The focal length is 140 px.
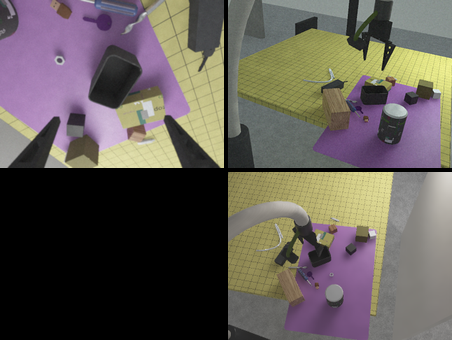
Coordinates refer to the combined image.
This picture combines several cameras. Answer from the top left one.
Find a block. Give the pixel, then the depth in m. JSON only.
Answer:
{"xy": [205, 24], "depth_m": 0.214}

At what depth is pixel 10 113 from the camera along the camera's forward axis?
334 mm

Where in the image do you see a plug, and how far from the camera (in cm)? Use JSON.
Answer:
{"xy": [61, 9], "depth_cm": 21.6}

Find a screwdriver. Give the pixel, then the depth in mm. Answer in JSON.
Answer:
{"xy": [115, 6], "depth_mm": 208}

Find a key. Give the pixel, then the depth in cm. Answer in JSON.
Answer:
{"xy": [101, 21], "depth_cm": 23.1}

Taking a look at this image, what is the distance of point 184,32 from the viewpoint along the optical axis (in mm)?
247

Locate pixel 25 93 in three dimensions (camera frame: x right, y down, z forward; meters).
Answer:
(-0.186, 0.021, 0.305)

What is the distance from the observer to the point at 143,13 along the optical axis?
0.221m

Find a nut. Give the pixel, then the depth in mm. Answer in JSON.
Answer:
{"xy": [58, 62], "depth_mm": 264}

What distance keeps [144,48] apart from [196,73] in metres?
0.123

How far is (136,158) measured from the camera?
0.442 meters

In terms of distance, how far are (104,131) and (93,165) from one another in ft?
0.276

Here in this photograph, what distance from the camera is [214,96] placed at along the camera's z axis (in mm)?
322

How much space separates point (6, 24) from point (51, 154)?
1.200 feet

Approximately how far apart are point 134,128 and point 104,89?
120mm

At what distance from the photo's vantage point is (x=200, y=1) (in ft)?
0.650

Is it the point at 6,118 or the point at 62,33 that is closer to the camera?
the point at 62,33

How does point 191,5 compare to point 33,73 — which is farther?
point 33,73

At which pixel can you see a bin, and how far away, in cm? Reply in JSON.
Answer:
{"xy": [114, 77], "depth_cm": 28.6}

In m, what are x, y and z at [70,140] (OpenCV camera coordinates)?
(-0.112, 0.155, 0.389)

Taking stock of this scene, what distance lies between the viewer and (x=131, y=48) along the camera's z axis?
0.259 meters

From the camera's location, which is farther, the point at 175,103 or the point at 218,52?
the point at 175,103

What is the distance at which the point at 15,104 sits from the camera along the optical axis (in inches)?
12.58
